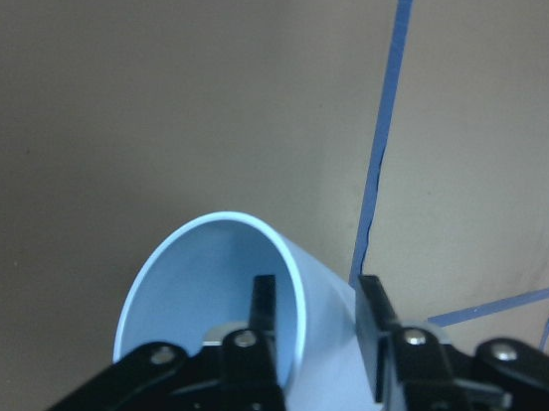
Need depth of the spot at x=220, y=132 from the camera. No need to be exact.
192mm
camera to the spot at x=236, y=55 distance pls
No need to be exact.
186mm
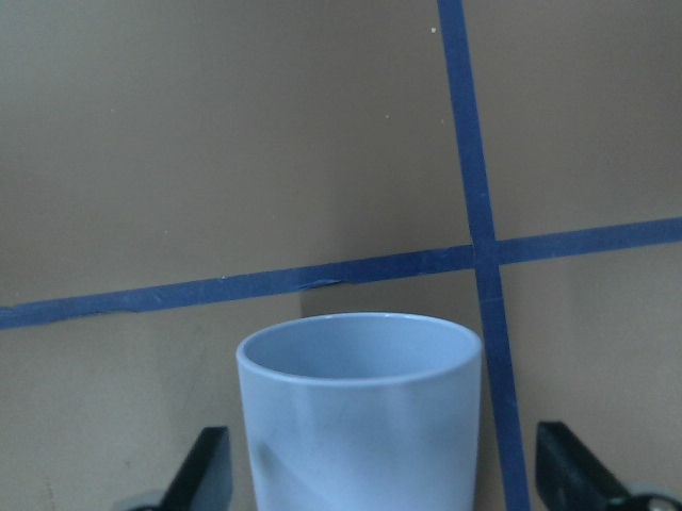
Need depth of the spot at x=566, y=155 from the camera. No need to be exact.
199mm
camera to the spot at x=103, y=127 distance pls
No need to be exact.
202mm
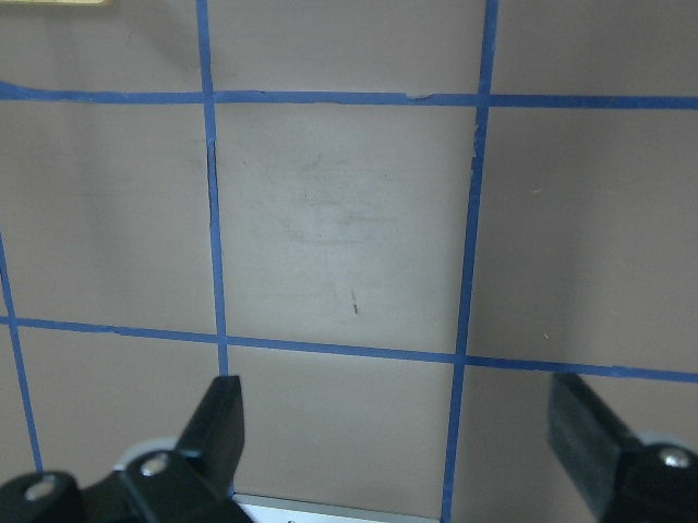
Need depth of the spot at x=674, y=157 from the camera. No need to be exact.
412mm
camera to the spot at x=119, y=486 distance pls
No need to be exact.
94mm
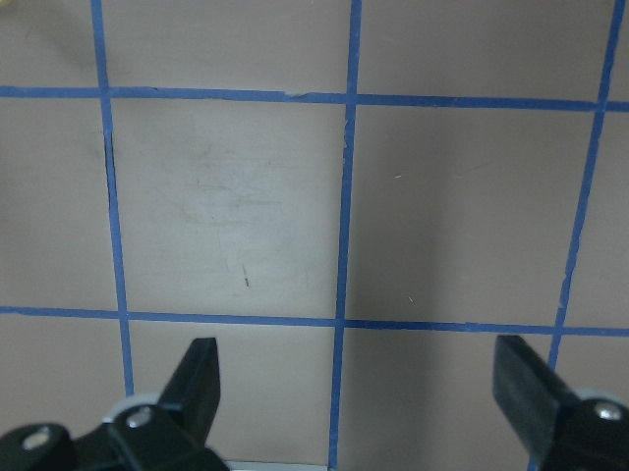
Need depth of the spot at x=413, y=39 from the camera. No need to be exact.
426mm
camera to the spot at x=214, y=77 distance pls
No need to be exact.
439mm
